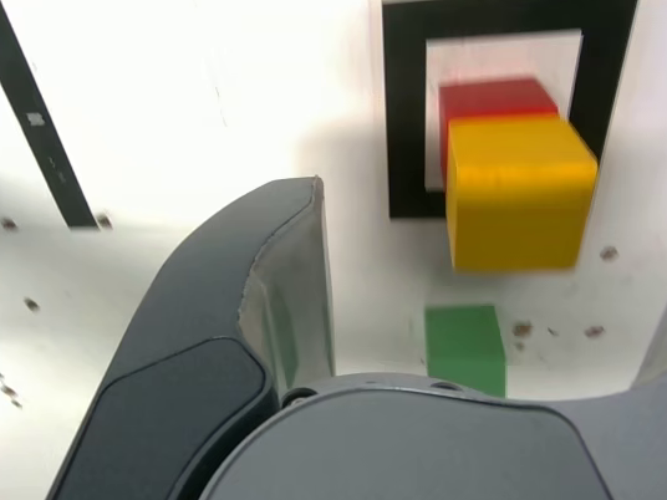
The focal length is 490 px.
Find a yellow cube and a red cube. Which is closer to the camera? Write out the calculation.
Yellow cube: at (519, 192), depth ≈ 14.6 cm
Red cube: at (489, 100), depth ≈ 19.1 cm
Compare the depths: 14.6 < 19.1
Answer: yellow cube
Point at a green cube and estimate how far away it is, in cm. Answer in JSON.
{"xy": [467, 345], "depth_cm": 26.1}
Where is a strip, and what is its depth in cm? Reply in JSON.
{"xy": [16, 77], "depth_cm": 23.8}
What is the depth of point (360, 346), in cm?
30.7
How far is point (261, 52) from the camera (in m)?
0.21
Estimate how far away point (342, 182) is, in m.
0.24
